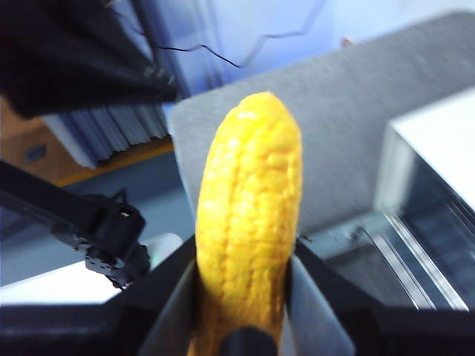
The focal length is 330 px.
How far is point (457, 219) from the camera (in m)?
0.464
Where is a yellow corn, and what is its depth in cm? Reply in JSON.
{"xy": [249, 207], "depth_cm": 9.6}
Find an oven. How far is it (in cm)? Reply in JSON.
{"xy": [430, 148], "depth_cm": 32.7}
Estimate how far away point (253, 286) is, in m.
0.098
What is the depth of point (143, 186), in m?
1.628
